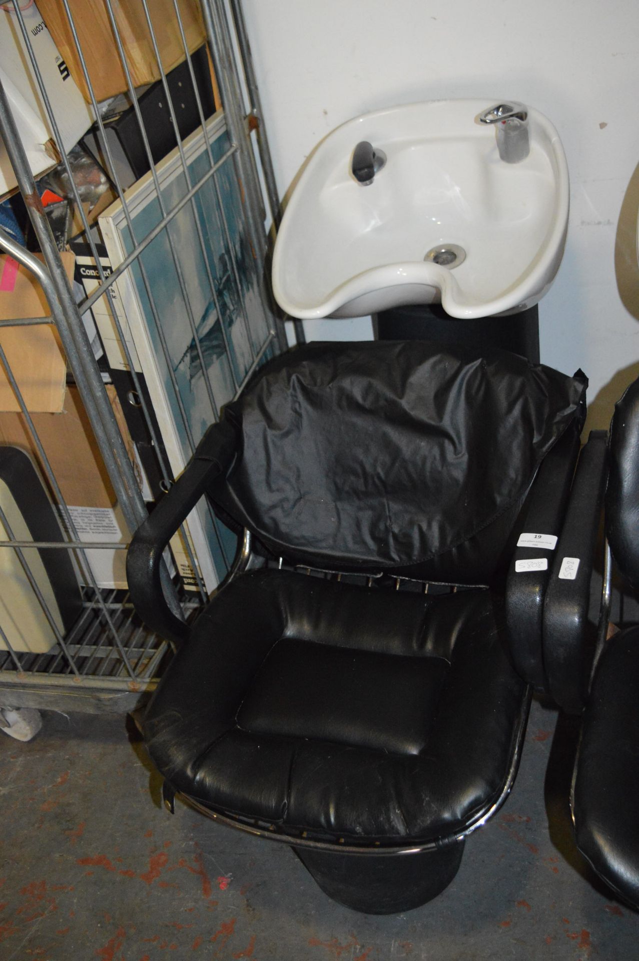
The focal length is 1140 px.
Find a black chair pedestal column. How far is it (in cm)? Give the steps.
Pixel: (384, 877)
Edges: (314, 878), (455, 875)
Size in the image = √((455 − 314)² + (878 − 875)²) = 141 px
True size ≈ 20.6 cm
Distance = focal length × true size / size in the image = 1140 × 20.6 / 141 = 166.6 cm
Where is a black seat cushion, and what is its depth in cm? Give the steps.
Pixel: (341, 706)
Edges: (151, 703), (520, 712)
Size in the image = √((520 − 151)² + (712 − 703)²) = 369 px
True size ≈ 52.1 cm
Distance = focal length × true size / size in the image = 1140 × 52.1 / 369 = 161.0 cm
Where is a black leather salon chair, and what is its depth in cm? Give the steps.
Pixel: (366, 606)
Edges: (304, 864), (435, 345)
Size in the image = √((435 − 304)² + (864 − 345)²) = 535 px
True size ≈ 78.6 cm
Distance = focal length × true size / size in the image = 1140 × 78.6 / 535 = 167.5 cm
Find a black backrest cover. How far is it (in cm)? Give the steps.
Pixel: (392, 454)
Edges: (210, 491), (565, 428)
Size in the image = √((565 − 210)² + (491 − 428)²) = 361 px
True size ≈ 55.0 cm
Distance = focal length × true size / size in the image = 1140 × 55.0 / 361 = 173.7 cm
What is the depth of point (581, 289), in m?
2.101
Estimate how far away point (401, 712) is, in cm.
159.9
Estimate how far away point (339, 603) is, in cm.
177.9
